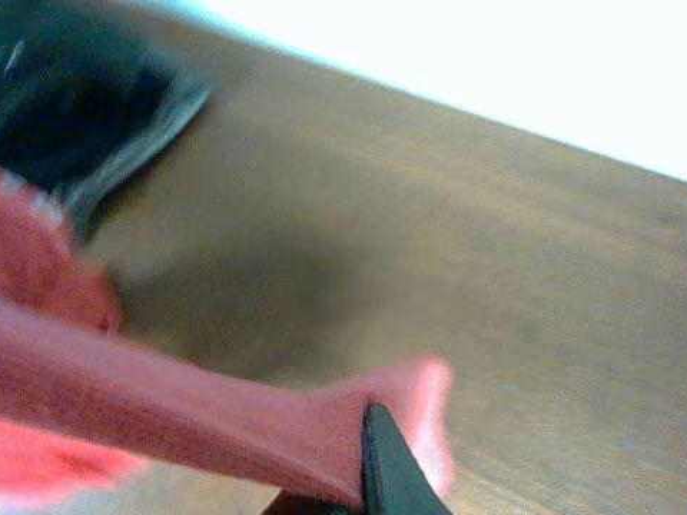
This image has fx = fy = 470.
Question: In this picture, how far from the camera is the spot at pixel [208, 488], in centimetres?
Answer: 40.6 cm, roughly.

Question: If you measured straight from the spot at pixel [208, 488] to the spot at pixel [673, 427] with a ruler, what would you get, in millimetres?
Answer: It's about 423 mm.

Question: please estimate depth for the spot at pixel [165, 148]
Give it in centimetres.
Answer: 58.1 cm, roughly.

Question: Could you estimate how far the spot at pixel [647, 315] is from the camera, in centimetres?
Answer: The spot at pixel [647, 315] sits about 46.3 cm away.

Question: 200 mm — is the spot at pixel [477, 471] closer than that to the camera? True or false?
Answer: false

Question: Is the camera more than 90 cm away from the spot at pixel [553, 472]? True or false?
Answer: false

